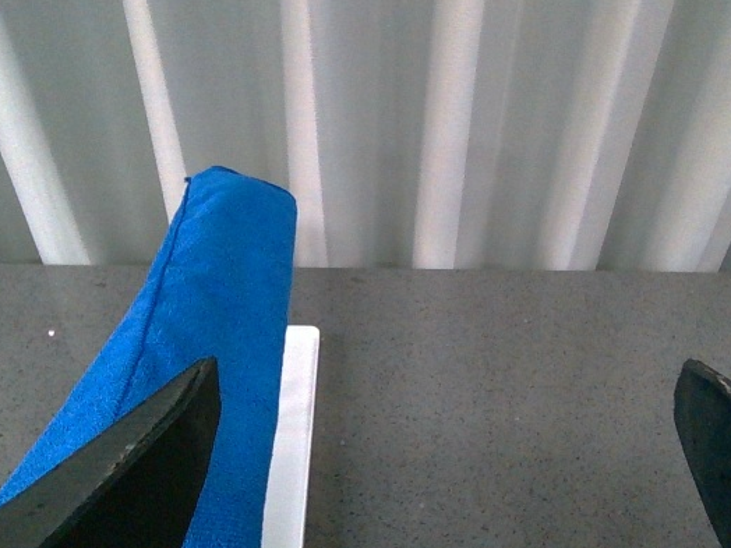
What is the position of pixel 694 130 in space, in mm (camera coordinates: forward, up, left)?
(590, 158, -362)

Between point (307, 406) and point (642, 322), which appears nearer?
point (307, 406)

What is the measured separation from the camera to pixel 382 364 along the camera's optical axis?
52.1 cm

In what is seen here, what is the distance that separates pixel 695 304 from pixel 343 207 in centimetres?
41.8

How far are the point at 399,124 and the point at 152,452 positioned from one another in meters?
0.56

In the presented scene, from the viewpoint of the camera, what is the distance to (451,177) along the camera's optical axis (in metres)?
0.60

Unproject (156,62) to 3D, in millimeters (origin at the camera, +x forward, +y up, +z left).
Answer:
(520, 197, 193)

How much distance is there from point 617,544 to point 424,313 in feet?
0.93

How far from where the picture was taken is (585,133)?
58.7cm

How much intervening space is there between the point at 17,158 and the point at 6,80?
0.268 feet

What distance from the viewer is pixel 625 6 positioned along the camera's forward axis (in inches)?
20.04

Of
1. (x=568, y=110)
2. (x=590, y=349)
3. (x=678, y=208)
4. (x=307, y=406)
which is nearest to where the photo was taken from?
(x=307, y=406)

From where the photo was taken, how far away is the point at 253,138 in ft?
2.05

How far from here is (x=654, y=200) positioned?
655 millimetres

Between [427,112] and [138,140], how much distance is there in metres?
0.31

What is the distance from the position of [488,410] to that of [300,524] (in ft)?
0.60

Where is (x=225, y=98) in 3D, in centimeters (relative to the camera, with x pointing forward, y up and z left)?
(58.6, 18.4, 14.6)

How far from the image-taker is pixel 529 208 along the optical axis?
0.66 metres

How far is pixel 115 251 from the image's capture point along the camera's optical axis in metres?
0.69

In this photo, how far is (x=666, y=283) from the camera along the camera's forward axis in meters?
0.66

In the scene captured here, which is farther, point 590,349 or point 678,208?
point 678,208

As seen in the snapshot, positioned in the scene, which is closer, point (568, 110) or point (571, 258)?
point (568, 110)

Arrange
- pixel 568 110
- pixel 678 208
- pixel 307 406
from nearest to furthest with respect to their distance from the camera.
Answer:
pixel 307 406 → pixel 568 110 → pixel 678 208
